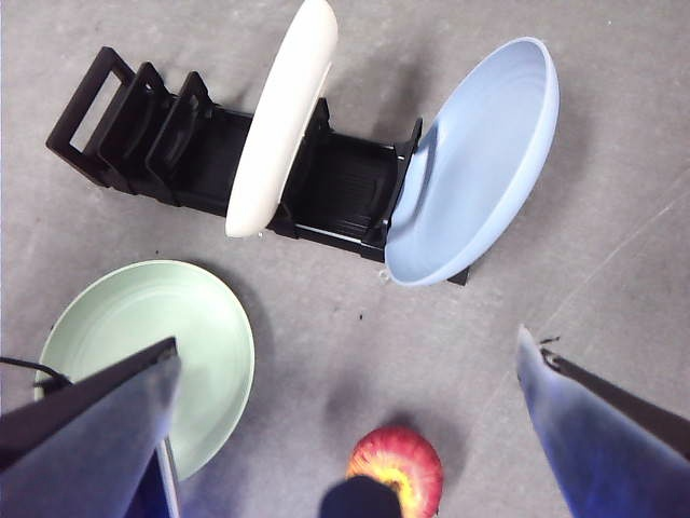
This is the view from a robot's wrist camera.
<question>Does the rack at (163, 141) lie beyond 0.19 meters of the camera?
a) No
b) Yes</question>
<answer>b</answer>
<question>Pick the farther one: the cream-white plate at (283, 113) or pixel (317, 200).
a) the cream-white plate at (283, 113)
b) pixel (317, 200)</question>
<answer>b</answer>
